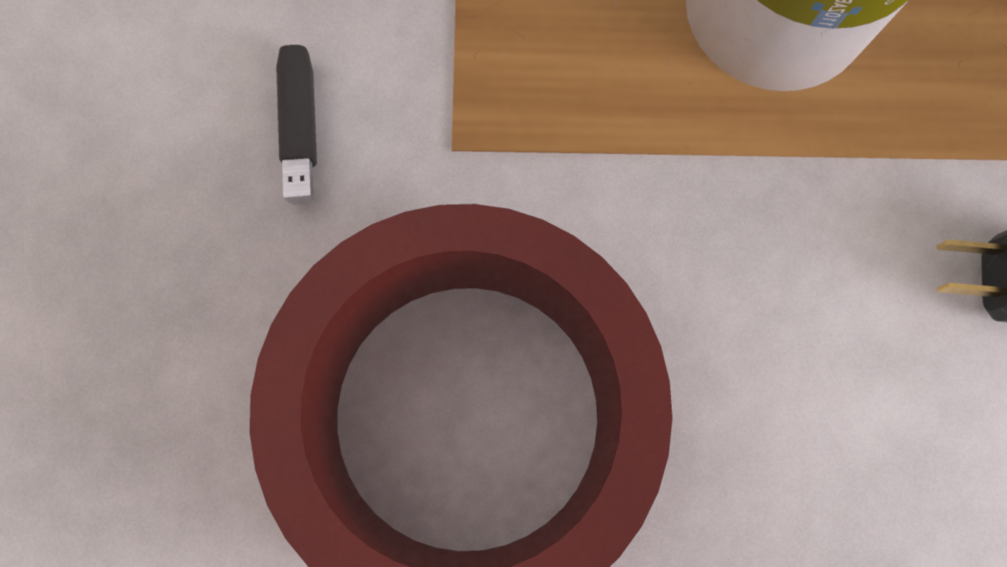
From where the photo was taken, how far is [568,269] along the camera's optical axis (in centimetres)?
20.5

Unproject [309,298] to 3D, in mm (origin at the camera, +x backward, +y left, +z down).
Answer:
(-202, 47, 4)

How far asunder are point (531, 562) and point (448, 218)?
84mm

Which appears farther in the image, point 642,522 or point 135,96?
point 135,96

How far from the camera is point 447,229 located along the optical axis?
0.206 meters

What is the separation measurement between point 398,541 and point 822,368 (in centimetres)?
13.3

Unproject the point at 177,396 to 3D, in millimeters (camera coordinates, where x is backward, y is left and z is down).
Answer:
(-245, 95, 33)

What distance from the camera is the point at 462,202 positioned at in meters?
0.258

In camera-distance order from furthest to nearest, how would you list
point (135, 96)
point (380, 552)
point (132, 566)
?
point (135, 96), point (132, 566), point (380, 552)

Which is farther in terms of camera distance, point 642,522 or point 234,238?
point 234,238

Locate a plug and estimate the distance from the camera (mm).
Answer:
[296, 122], 250 mm

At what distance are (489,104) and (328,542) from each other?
141mm

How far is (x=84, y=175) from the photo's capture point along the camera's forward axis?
0.258 meters

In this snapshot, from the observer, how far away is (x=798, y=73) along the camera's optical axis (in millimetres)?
253

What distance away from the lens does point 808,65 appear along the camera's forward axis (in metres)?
0.248

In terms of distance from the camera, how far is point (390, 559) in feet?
0.626

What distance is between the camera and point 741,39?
9.70 inches

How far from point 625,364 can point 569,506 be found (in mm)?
52
